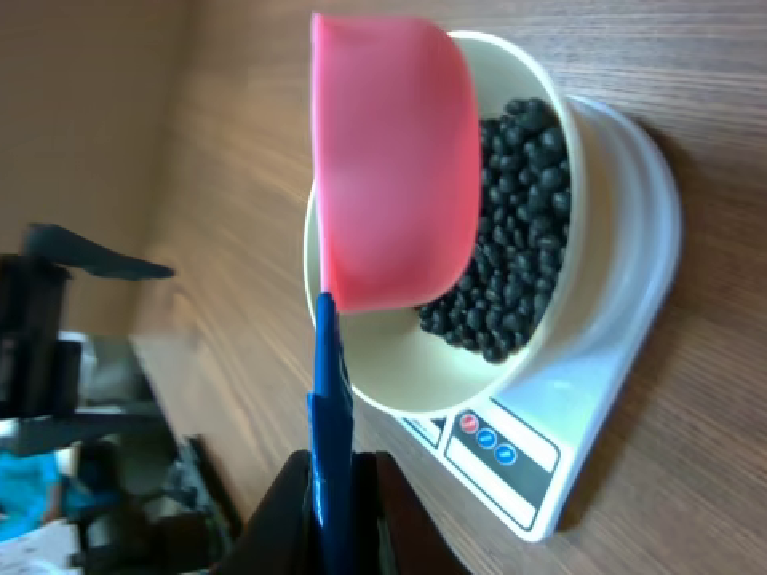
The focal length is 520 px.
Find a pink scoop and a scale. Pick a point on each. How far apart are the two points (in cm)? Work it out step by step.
Pink scoop: pixel (393, 109), depth ~ 12.9 cm
Scale: pixel (512, 444), depth ~ 27.5 cm
Difference in the image plane ~ 14.9 cm
Depth difference = 27.5 - 12.9 = 14.6 cm
Straight-line distance = sqrt(difference in the image plane**2 + depth difference**2) = sqrt(14.9**2 + 14.6**2) = 20.9 cm
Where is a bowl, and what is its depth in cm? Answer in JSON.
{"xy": [419, 377], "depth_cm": 25.8}
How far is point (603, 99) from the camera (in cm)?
26.6
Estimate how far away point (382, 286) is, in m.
0.134
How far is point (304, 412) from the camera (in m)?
0.483
